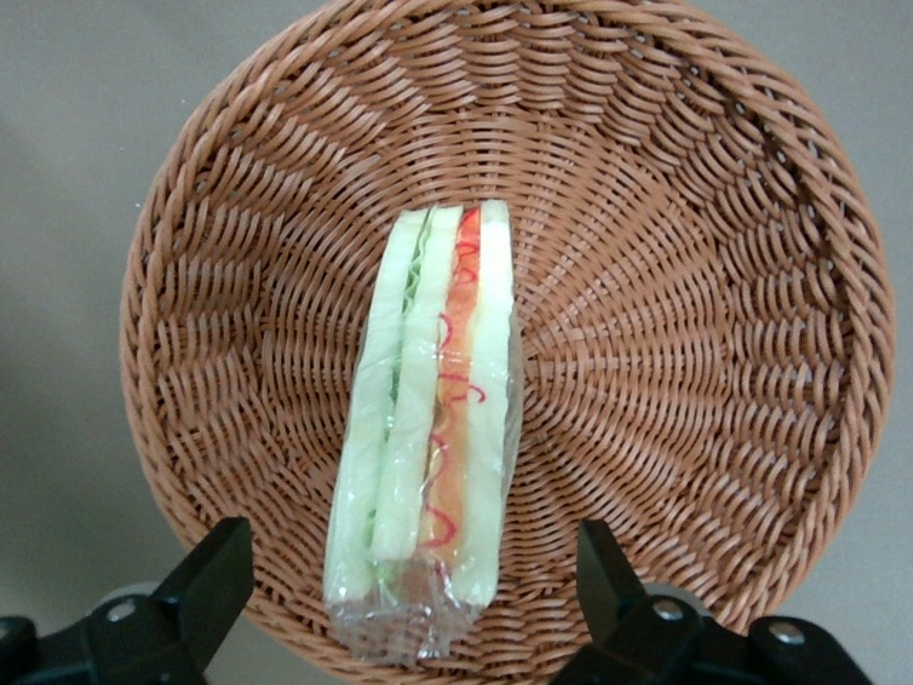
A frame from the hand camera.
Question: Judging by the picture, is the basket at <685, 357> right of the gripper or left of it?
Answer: right

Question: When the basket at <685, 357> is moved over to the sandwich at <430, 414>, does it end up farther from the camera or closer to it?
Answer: closer

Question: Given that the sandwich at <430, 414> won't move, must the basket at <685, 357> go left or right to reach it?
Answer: left

